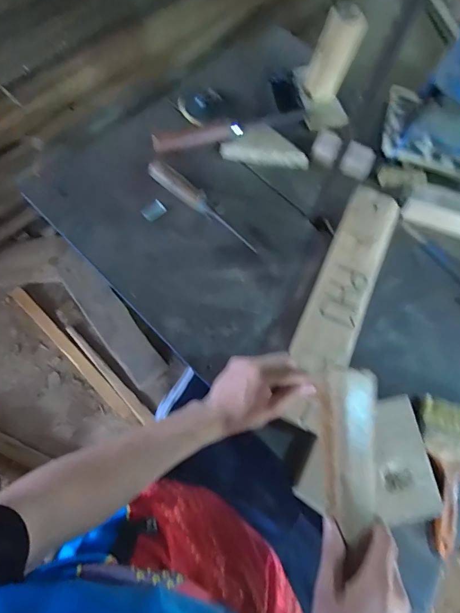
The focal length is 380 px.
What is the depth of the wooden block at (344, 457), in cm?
39.7
